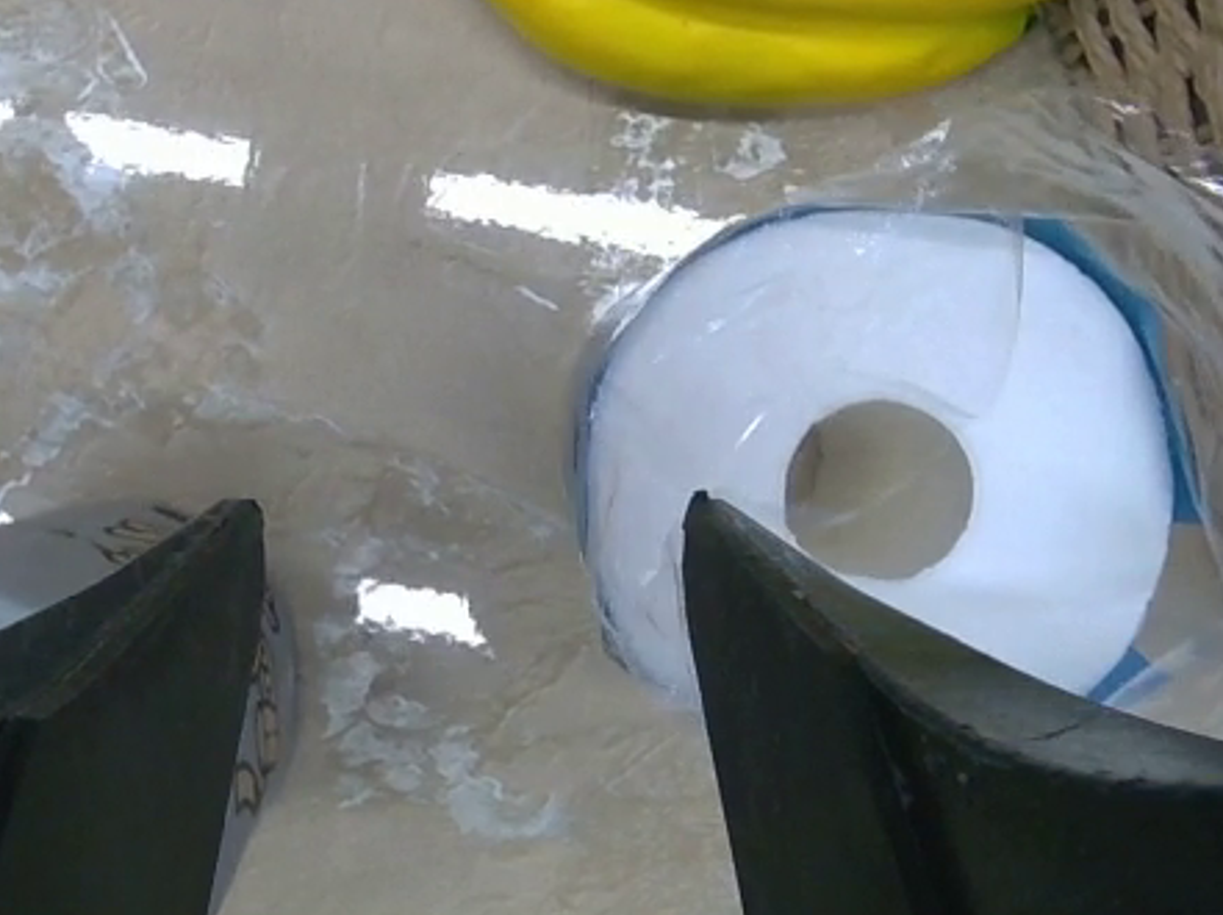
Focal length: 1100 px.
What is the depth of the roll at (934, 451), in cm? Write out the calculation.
Real size ≈ 11.1 cm
Endpoints: (574, 459), (1171, 447)
Size in pixels = sqrt((1171 - 574)^2 + (459 - 447)^2) = 597 px
Distance = focal length * real size / size in pixels = 1100 * 11.1 / 597 = 20.5 cm
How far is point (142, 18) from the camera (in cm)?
30.8
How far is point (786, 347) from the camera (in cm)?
19.8
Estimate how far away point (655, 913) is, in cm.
31.1
